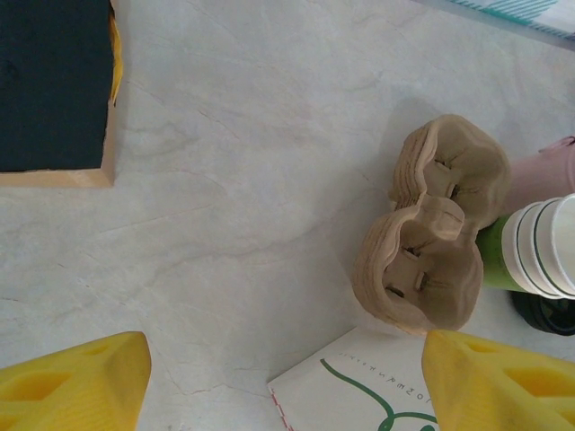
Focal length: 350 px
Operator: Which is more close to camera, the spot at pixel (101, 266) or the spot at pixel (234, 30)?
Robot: The spot at pixel (101, 266).
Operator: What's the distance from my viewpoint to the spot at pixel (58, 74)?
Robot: 273 mm.
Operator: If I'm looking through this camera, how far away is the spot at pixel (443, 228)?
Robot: 323 mm.
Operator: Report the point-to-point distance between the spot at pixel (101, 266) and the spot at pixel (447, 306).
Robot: 312 mm.
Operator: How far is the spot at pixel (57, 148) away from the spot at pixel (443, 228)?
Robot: 326 mm.
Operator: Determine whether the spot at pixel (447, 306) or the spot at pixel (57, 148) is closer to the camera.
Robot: The spot at pixel (57, 148).
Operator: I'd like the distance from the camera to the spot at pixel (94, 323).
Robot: 296 mm.
